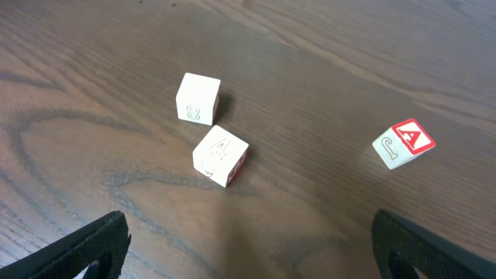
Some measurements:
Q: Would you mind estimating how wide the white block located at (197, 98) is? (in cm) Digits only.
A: 3.1
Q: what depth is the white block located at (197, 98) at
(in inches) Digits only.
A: 7.7
